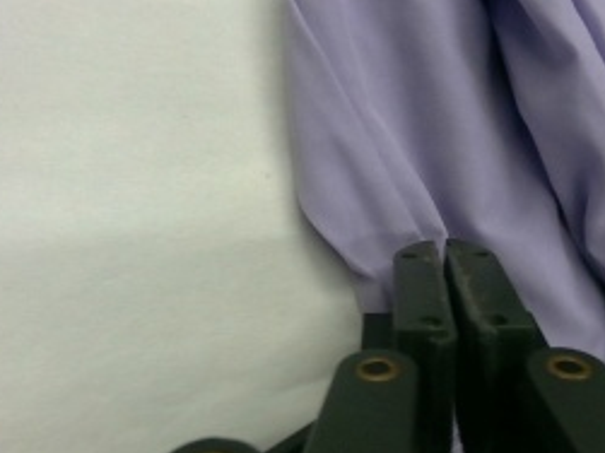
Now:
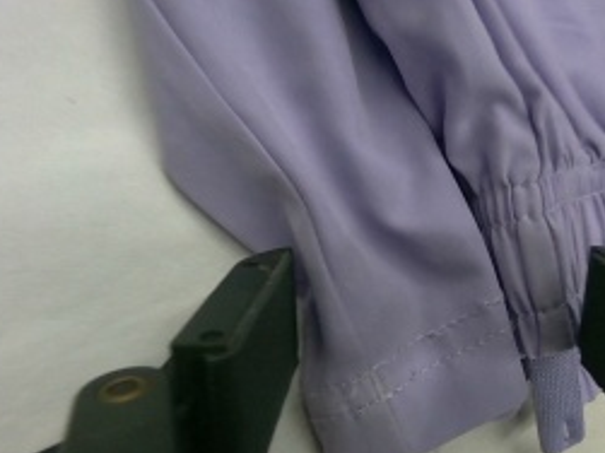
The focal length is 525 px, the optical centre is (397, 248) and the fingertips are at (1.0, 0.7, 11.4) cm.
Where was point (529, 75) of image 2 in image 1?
out of view
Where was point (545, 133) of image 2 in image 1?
out of view
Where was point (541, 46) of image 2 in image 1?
out of view
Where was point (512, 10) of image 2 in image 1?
out of view
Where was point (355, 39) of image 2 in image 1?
[498, 123]
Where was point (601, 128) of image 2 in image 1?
out of view
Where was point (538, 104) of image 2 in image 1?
out of view
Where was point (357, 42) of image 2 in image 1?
[500, 125]
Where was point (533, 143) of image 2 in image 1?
out of view
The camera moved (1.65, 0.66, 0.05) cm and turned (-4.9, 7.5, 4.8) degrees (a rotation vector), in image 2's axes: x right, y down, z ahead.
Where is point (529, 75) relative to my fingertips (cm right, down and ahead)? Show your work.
Match in image 1: out of view, so can't triangulate
Depth ≈ 10.9 cm
Right of the camera = (x − centre x) × depth ÷ focal length = (529 − 397) × 10.9 ÷ 525 = 2.7 cm
Down from the camera = (y − centre y) × depth ÷ focal length = (75 − 248) × 10.9 ÷ 525 = -3.6 cm
From the fingertips = (right, down, depth) − fingertips = (2.7, -3.6, 10.9) − (1.0, 0.7, 11.4) = (1.7, -4.3, -0.5) cm
Between the fingers? no
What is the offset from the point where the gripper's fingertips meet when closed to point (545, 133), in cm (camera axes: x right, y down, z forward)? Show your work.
Match in image 1: out of view, so can't triangulate
Depth ≈ 10.8 cm
Right of the camera = (x − centre x) × depth ÷ focal length = (545 − 397) × 10.8 ÷ 525 = 3.0 cm
Down from the camera = (y − centre y) × depth ÷ focal length = (133 − 248) × 10.8 ÷ 525 = -2.4 cm
From the fingertips = (right, down, depth) − fingertips = (3.0, -2.4, 10.8) − (1.0, 0.7, 11.4) = (2.0, -3.1, -0.6) cm
Between the fingers? no
